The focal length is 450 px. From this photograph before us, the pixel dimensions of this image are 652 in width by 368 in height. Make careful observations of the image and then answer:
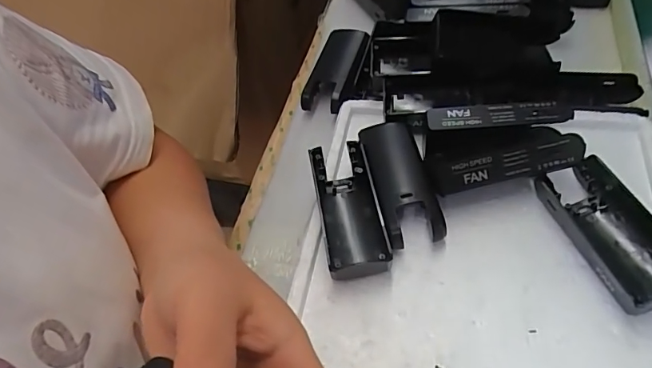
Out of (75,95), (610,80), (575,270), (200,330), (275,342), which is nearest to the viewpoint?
(200,330)

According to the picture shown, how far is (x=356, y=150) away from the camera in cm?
35.1

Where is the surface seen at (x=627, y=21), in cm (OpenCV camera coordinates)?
(34.9, -18.8, 52.2)

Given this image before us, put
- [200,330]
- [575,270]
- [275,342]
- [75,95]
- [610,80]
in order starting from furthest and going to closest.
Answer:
[610,80] > [575,270] > [75,95] > [275,342] > [200,330]

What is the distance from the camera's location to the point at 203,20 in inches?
25.32

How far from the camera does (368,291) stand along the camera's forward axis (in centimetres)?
31.3

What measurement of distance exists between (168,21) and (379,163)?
50.2 cm

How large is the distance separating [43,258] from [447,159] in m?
0.255

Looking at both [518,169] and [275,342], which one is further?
[518,169]

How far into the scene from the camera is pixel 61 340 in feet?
0.656

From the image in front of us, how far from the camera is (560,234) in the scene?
0.318 meters

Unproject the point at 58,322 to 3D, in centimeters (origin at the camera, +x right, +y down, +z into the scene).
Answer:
(-11.9, 6.1, 20.1)

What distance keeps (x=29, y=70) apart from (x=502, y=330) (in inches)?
12.65

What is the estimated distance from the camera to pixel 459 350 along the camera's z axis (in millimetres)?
286

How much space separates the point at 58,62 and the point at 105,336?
0.552ft

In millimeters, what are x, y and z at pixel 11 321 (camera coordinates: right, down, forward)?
(-133, 58, 191)

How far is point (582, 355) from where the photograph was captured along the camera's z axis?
27.4cm

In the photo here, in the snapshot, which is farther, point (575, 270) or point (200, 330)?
point (575, 270)

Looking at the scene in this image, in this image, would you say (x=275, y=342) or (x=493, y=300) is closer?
(x=275, y=342)

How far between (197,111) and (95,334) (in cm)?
62.2

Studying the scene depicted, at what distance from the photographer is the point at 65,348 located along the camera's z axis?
20.0 cm

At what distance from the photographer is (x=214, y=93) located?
0.751 meters

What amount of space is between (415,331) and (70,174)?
229 mm
